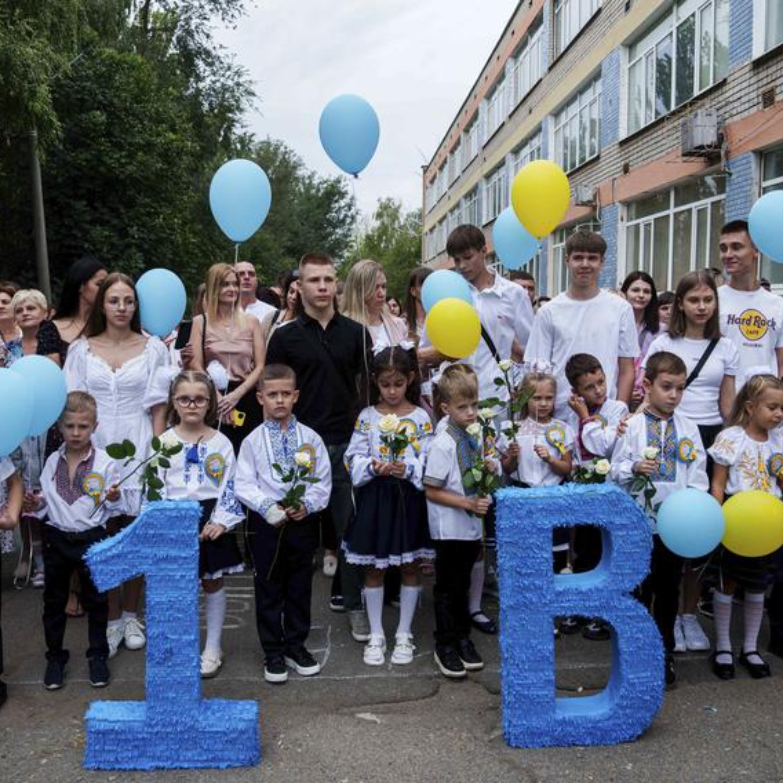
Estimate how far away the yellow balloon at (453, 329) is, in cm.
384.4
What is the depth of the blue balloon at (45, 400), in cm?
342.8
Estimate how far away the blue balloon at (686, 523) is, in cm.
331.8
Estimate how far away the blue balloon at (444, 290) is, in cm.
427.7
